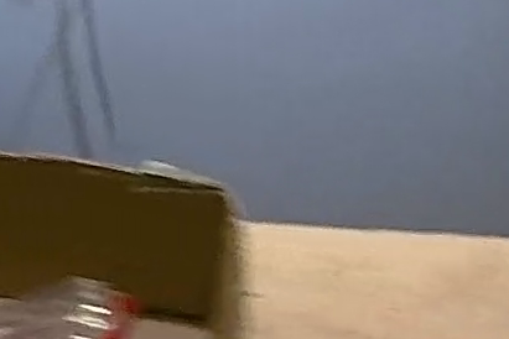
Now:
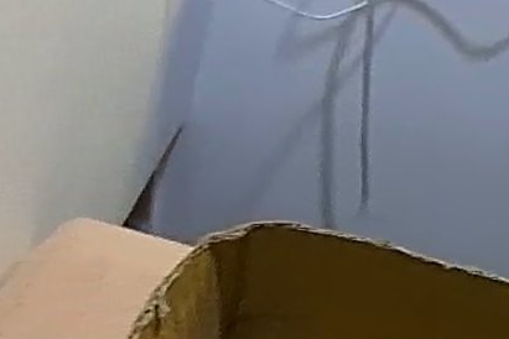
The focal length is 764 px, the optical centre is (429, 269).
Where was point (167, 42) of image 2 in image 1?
out of view
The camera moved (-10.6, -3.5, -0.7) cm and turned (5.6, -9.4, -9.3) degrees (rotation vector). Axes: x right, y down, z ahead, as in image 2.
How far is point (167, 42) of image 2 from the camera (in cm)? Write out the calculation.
Same point in image 1: out of view, so can't triangulate
Depth by eye: about 55.1 cm
